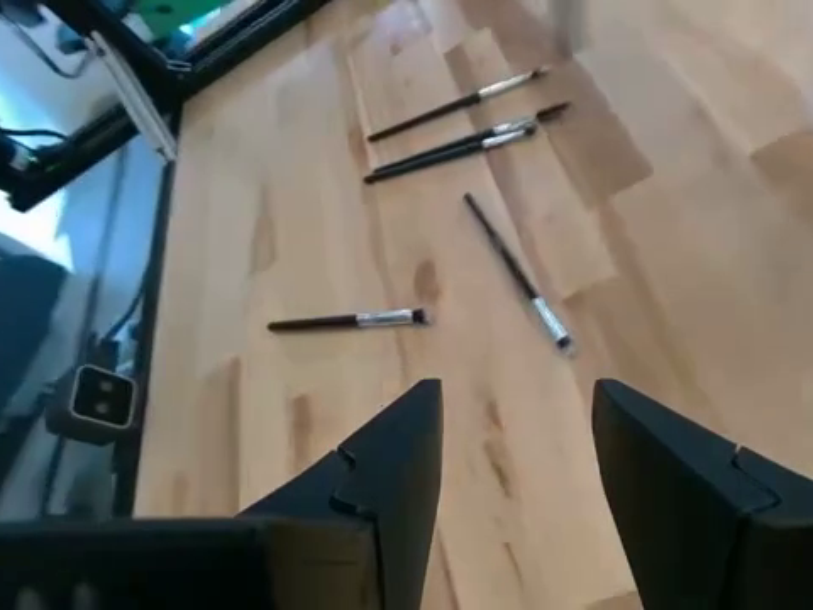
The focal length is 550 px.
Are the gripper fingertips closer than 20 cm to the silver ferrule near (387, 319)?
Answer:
No.
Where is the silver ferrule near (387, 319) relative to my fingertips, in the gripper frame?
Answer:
Left by 6.7 cm / down by 7.4 cm / forward by 22.7 cm.
